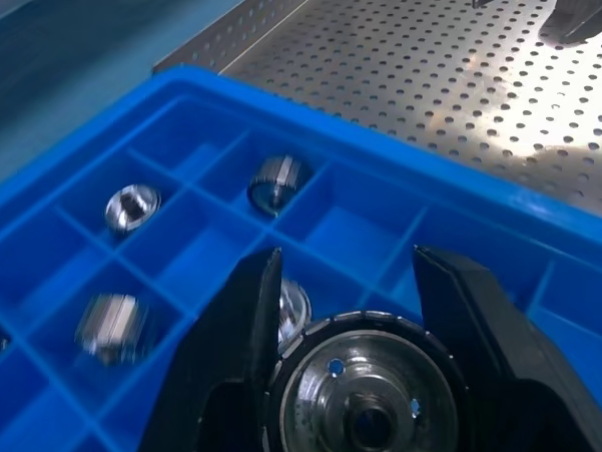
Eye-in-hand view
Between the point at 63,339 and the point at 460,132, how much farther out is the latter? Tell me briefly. The difference in camera distance, the point at 460,132 minus the point at 63,339, is 8.9cm.
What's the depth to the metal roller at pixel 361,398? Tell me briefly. The metal roller at pixel 361,398 has a depth from the camera of 7.2cm.
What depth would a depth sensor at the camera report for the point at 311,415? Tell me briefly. Seen from the camera, the point at 311,415 lies at a depth of 7.3cm.
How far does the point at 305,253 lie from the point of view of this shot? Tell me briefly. In camera coordinates, the point at 305,253 has a depth of 17.5cm.
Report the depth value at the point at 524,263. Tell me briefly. The point at 524,263 sits 16.1cm from the camera.
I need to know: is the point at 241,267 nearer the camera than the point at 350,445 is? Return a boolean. false
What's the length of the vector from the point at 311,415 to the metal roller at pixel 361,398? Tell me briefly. The straight-line distance between the point at 311,415 and the metal roller at pixel 361,398 is 1.0cm.
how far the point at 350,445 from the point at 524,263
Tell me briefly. The actual distance between the point at 350,445 and the point at 524,263 is close to 12.6cm.
